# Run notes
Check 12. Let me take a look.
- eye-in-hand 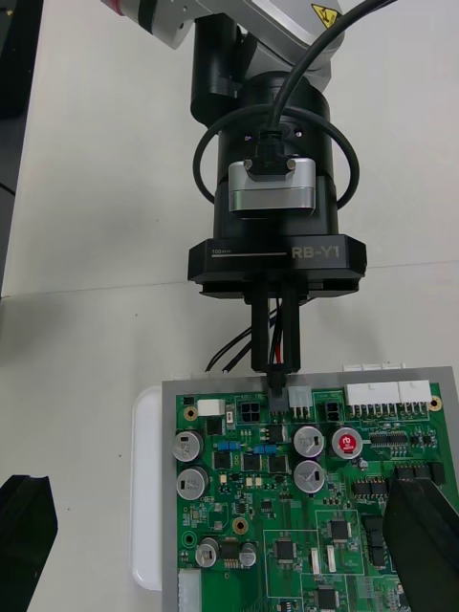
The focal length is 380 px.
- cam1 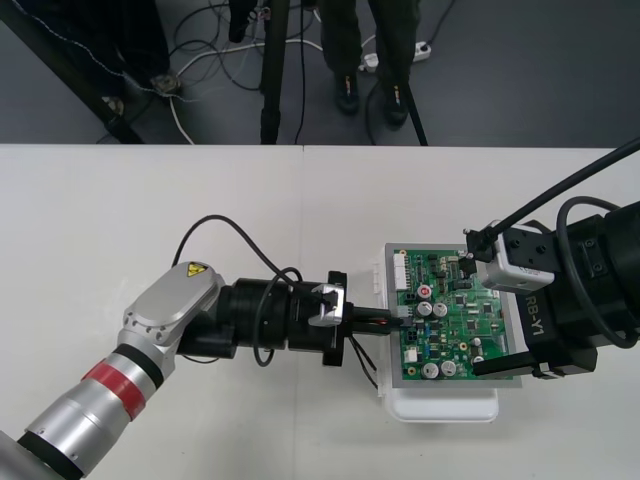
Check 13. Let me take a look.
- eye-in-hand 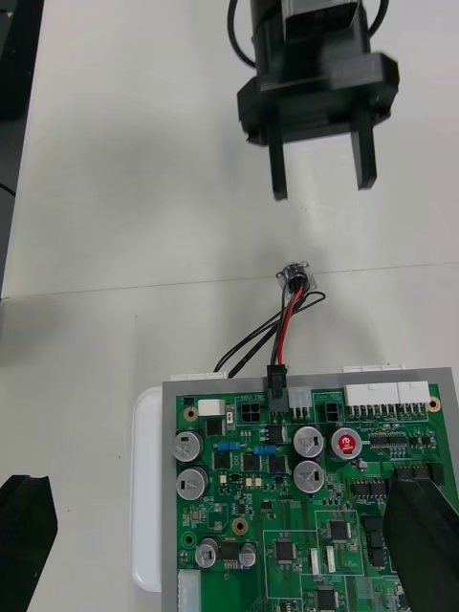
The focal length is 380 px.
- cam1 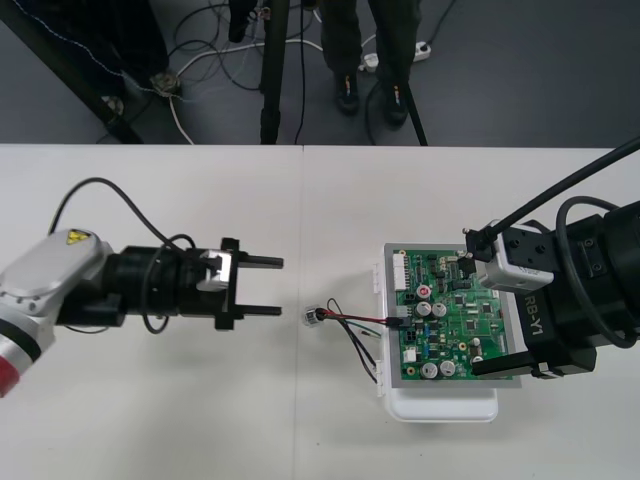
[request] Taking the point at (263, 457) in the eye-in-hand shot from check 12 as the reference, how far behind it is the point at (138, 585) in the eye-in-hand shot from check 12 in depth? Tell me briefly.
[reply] Approximately 11.7 centimeters.
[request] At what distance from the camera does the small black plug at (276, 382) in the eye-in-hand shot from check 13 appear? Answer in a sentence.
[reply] It's 23.7 centimeters away.
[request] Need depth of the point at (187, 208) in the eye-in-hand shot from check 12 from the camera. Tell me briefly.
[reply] Roughly 46.8 centimeters from the viewpoint.
